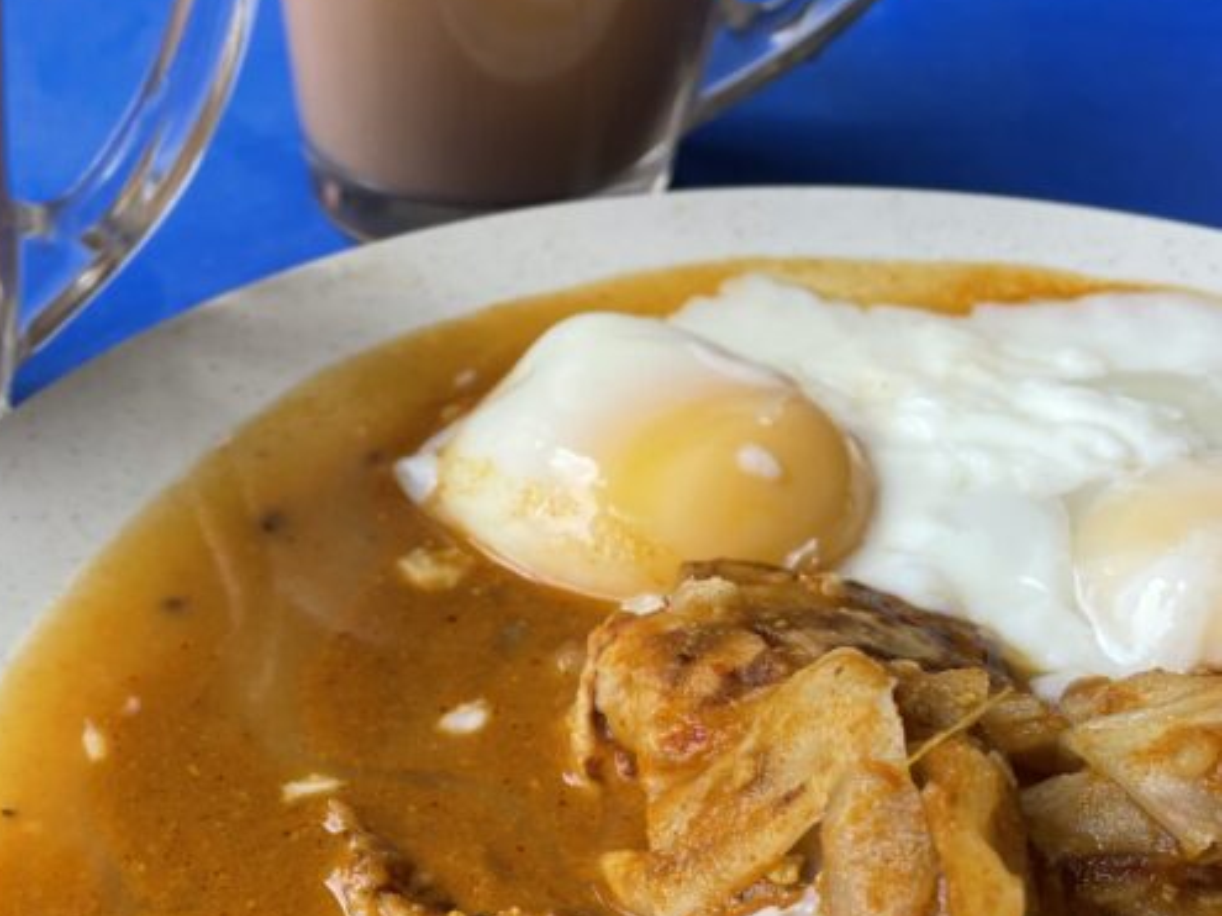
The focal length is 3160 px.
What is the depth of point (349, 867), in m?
0.305
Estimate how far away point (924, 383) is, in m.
0.355
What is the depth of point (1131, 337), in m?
0.362
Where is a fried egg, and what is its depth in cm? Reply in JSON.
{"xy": [640, 460], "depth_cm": 34.0}
